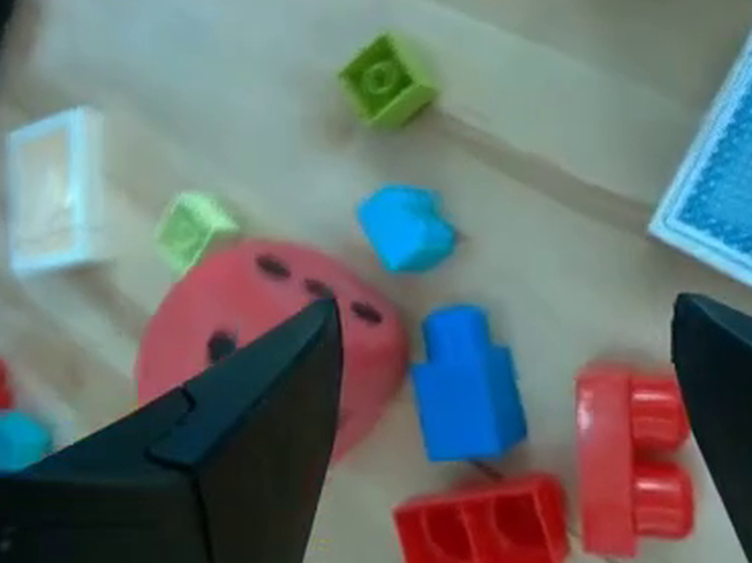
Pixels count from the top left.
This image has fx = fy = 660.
Compared with the blue block near (466, 379), does the green block near (389, 84) have more room between it and the photo's top edge? No
If you scatter-plot the objects' pixel coordinates on matplotlib's default y-up axes without inverting them, which of the blue block near (466, 379) or the green block near (389, 84) is plotted higher? The blue block
